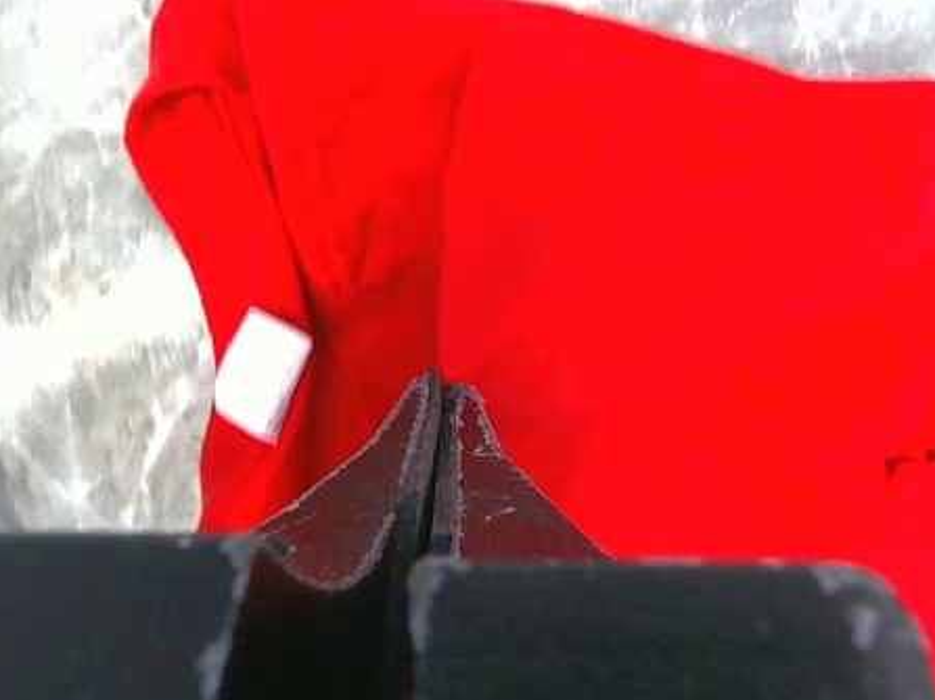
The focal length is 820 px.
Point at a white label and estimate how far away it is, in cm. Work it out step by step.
Pixel: (262, 362)
Opposite edges: (238, 426), (279, 321)
Size in pixels = sqrt((279 - 238)^2 + (426 - 321)^2) = 113 px
Physical size: about 2.7 cm
Distance from the camera = focal length * physical size / size in pixels = 820 * 2.7 / 113 = 19.6 cm
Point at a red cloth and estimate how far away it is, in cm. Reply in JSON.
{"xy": [764, 310], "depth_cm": 24.0}
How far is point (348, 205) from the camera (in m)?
0.21
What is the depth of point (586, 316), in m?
0.23
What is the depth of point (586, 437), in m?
0.23
